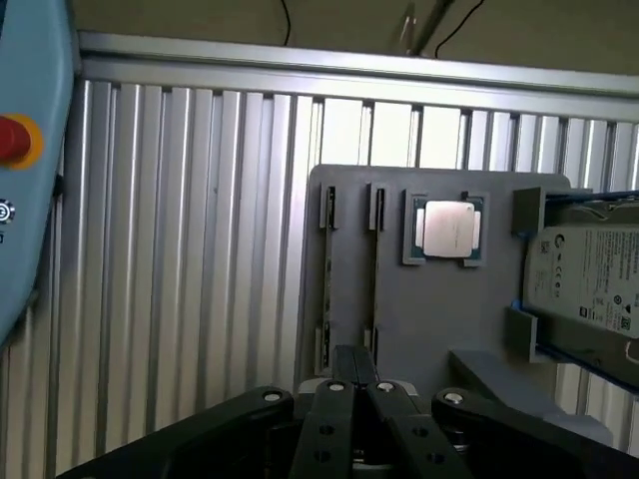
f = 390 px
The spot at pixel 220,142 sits 31.8 cm from the camera.
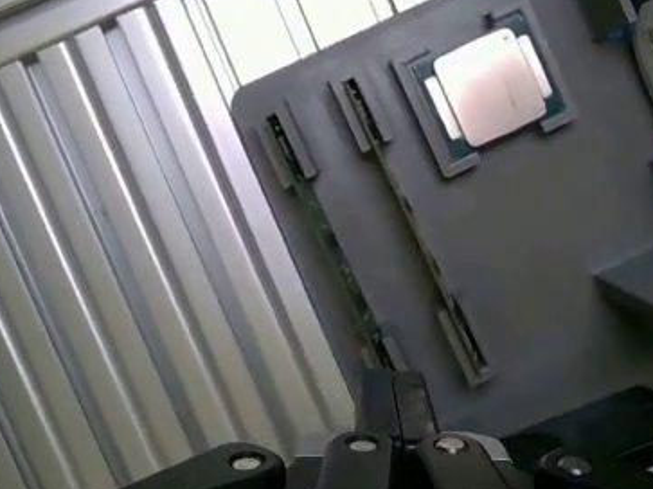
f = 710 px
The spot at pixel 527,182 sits 31.7 cm from the camera.
